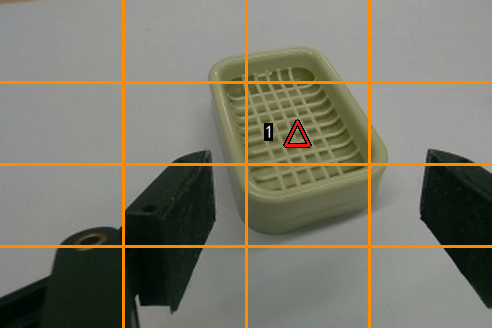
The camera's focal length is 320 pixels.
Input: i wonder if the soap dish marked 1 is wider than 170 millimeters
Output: no
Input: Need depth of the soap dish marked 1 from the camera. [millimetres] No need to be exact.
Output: around 199 millimeters
